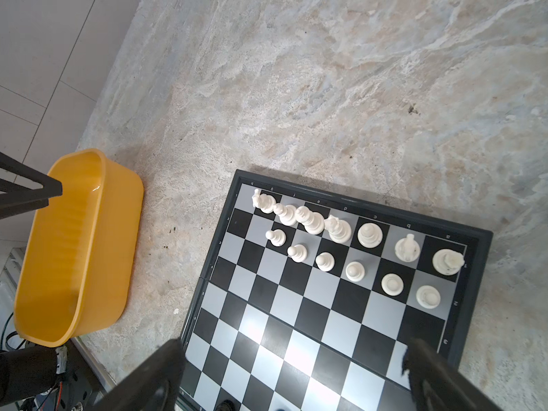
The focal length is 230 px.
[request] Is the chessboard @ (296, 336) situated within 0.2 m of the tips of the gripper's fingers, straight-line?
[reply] Yes
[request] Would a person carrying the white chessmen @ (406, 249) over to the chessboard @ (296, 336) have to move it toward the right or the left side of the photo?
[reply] left
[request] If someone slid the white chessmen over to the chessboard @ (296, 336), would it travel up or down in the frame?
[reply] down
